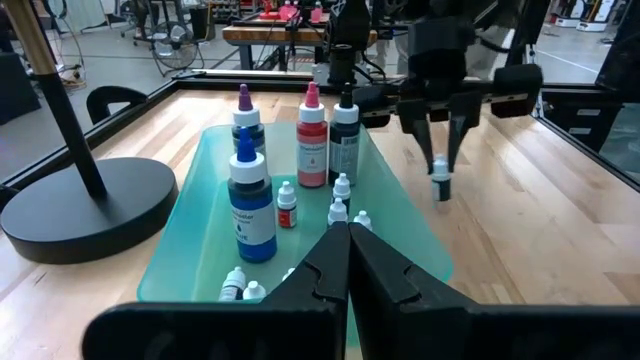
Q: Compared with the red-filled bottle @ <312, 124>, does the blue-filled bottle @ <250, 180> have more room between it and the photo's bottom edge?
A: no
Q: Scanning the photo bottom row first and moving up, which gets encountered earlier, the red-filled bottle @ <312, 124> or the blue-filled bottle @ <250, 180>?
A: the blue-filled bottle
